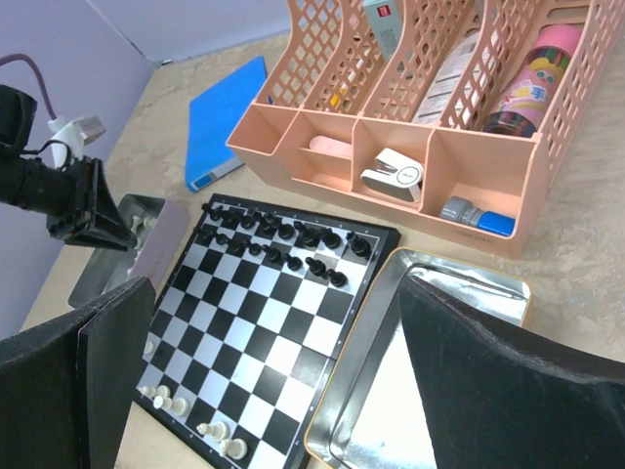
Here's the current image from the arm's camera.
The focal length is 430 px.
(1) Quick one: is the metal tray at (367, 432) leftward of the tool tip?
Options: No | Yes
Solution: No
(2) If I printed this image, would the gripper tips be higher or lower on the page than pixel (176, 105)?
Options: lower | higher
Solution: lower
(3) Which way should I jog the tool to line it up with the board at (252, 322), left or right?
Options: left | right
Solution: left
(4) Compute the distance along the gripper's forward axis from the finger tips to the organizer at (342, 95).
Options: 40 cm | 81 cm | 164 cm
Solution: 40 cm
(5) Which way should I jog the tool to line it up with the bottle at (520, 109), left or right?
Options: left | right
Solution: right
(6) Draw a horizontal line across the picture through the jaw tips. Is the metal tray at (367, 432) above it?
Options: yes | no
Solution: no
